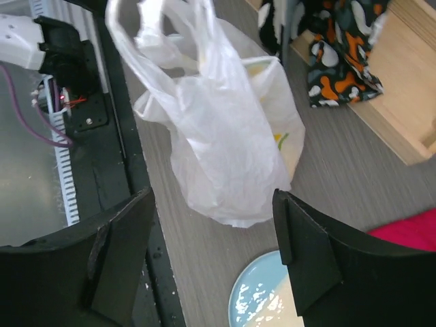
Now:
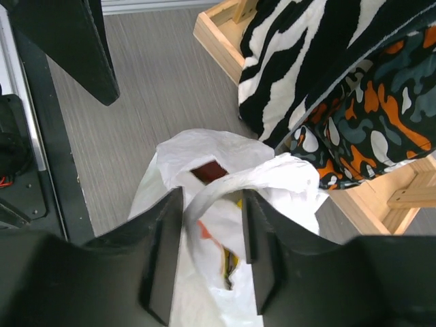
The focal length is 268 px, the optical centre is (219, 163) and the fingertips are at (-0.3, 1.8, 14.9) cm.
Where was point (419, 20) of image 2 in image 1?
out of view
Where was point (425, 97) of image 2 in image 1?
out of view
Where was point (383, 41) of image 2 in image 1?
out of view
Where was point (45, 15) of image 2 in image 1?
out of view
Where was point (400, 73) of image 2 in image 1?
out of view
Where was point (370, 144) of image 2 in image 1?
[354, 20]
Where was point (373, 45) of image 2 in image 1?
out of view
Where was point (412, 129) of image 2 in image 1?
out of view
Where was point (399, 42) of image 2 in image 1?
out of view
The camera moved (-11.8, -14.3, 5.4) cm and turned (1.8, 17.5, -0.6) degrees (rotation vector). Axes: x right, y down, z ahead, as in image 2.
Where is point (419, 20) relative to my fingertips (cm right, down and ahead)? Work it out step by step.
Same point in image 1: out of view, so can't triangulate
Estimated depth: about 19.8 cm
Right of the camera: about 15.0 cm
Down from the camera: about -10.7 cm
From the fingertips = (right, down, depth) - fingertips = (15.0, -10.7, 19.8) - (-0.3, 1.8, 14.9) = (15.3, -12.5, 4.9) cm
Is that point where the fingertips would close? no
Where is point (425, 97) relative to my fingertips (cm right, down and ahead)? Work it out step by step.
Same point in image 1: out of view, so can't triangulate
Estimated depth: about 23.2 cm
Right of the camera: about 18.1 cm
Down from the camera: about -5.8 cm
From the fingertips = (right, down, depth) - fingertips = (18.1, -5.8, 23.2) - (-0.3, 1.8, 14.9) = (18.4, -7.6, 8.3) cm
Is that point where the fingertips would close? no
